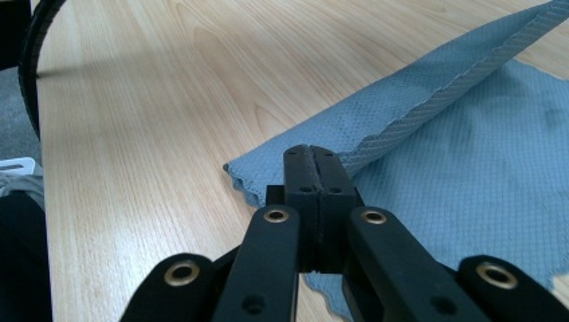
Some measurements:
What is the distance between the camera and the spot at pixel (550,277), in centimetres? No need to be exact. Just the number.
14

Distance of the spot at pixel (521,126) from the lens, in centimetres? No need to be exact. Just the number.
19

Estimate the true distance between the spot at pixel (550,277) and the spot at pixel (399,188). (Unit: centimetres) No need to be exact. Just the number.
8

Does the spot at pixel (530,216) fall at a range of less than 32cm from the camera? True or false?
true

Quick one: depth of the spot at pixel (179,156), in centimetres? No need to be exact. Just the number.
19

